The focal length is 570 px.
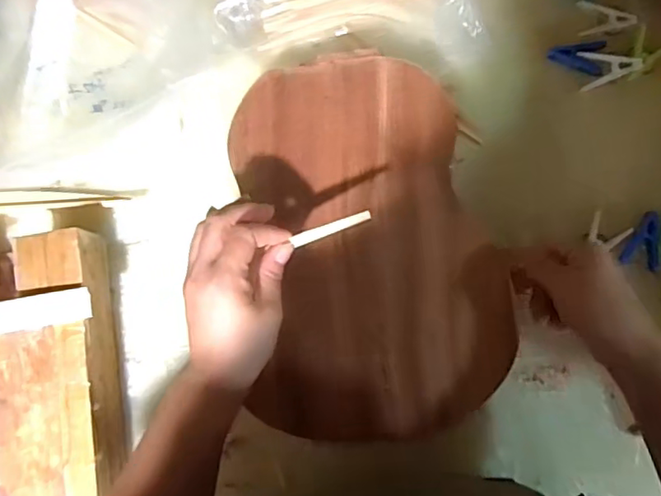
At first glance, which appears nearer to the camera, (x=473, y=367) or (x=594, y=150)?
(x=473, y=367)

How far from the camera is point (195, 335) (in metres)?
0.408

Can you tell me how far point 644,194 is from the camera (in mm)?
524

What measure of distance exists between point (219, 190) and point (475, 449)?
13.53 inches

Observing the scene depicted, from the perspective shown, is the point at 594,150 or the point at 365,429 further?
the point at 594,150

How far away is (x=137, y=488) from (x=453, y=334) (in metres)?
0.260

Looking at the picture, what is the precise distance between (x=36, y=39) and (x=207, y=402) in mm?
355

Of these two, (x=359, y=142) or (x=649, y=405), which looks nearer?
(x=649, y=405)

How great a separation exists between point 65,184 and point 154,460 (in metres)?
0.327

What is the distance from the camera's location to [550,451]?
1.666 feet

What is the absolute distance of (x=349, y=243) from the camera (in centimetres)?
48.6

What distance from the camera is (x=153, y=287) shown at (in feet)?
1.856

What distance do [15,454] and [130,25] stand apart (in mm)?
434

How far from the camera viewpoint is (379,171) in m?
0.492

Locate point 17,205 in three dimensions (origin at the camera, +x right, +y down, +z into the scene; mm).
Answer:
(-318, -43, 575)

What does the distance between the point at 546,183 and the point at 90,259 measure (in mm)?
428

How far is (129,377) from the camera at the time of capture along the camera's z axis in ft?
1.807

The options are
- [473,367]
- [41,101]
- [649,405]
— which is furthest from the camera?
[41,101]

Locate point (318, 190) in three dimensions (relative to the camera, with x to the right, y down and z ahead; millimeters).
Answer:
(-10, -50, 496)

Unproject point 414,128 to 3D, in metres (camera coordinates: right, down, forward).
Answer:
(0.072, -0.102, 0.489)

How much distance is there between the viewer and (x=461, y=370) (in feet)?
1.510

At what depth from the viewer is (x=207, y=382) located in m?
0.390

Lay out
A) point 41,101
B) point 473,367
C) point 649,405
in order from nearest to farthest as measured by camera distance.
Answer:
point 649,405, point 473,367, point 41,101
